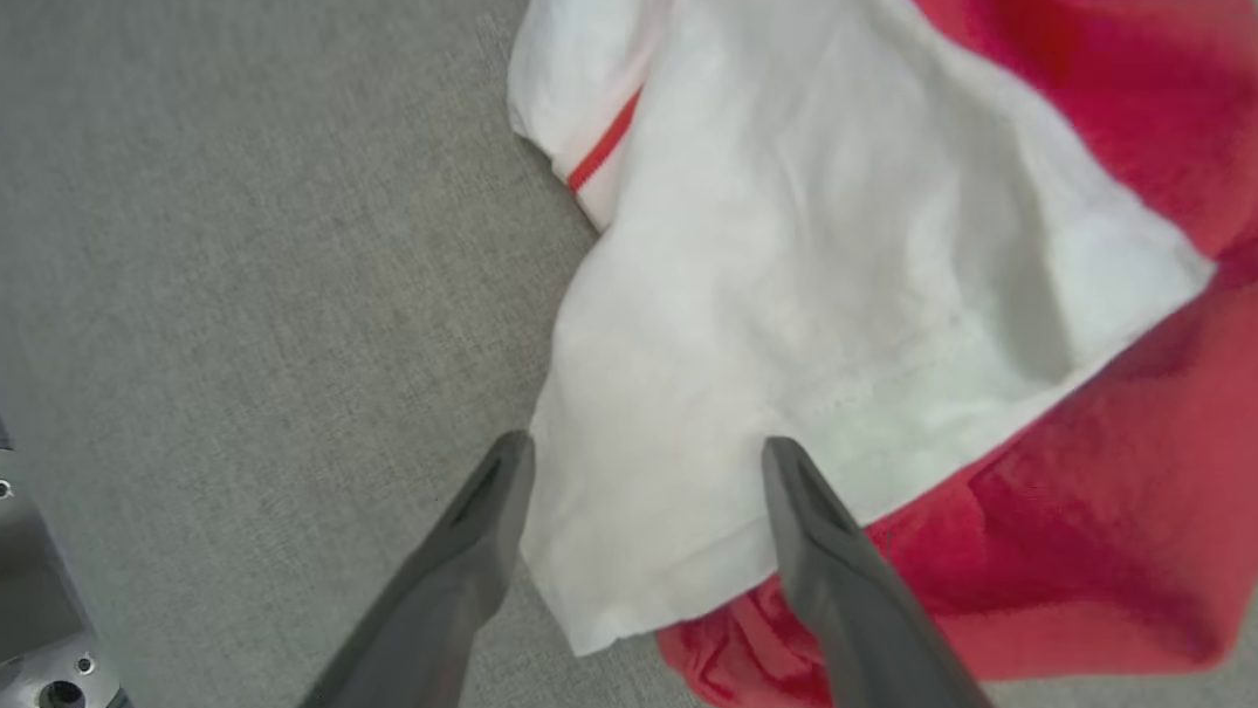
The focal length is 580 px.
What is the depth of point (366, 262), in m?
0.14
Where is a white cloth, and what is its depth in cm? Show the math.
Pixel: (877, 265)
Edge pixels: (559, 315), (1189, 298)
Size in the image = sqrt((1189 - 559)^2 + (315 - 298)^2) = 630 px
True size ≈ 9.5 cm
Distance from the camera = focal length * true size / size in the image = 580 * 9.5 / 630 = 8.7 cm
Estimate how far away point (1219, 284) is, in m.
0.09
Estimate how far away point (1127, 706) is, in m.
0.15
